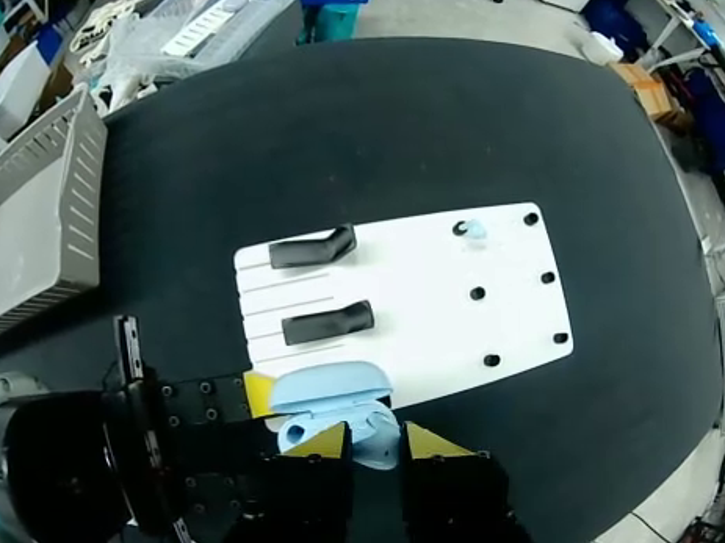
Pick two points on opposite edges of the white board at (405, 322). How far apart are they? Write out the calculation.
True size ~ 15.7 cm
Endpoints: (389, 221), (419, 400)
Apparent size = sqrt((419 - 389)**2 + (400 - 221)**2) = 181 px
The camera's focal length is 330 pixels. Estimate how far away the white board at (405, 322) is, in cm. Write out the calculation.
Depth = focal length * true size / apparent size = 330 * 15.7 / 181 = 28.6 cm
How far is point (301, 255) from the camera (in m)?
0.249
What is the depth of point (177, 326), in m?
0.260
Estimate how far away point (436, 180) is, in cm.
30.4
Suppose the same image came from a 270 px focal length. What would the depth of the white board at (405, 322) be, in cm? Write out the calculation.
Depth = focal length * true size / apparent size = 270 * 15.7 / 181 = 23.4 cm
